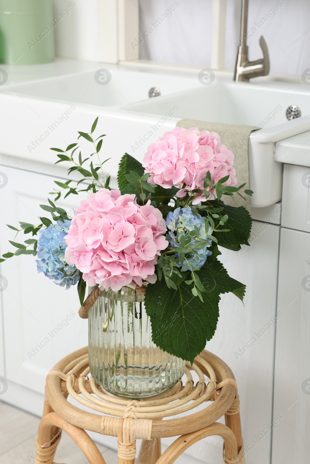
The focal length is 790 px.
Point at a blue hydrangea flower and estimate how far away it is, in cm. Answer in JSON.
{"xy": [55, 255], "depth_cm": 132.4}
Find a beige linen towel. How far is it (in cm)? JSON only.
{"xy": [235, 146], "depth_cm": 150.0}
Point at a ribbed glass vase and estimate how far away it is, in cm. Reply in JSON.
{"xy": [127, 348], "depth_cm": 142.1}
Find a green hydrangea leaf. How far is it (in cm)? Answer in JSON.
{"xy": [182, 319], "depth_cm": 130.4}
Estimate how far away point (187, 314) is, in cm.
130.6
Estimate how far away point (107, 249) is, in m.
1.243
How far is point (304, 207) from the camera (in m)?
1.548
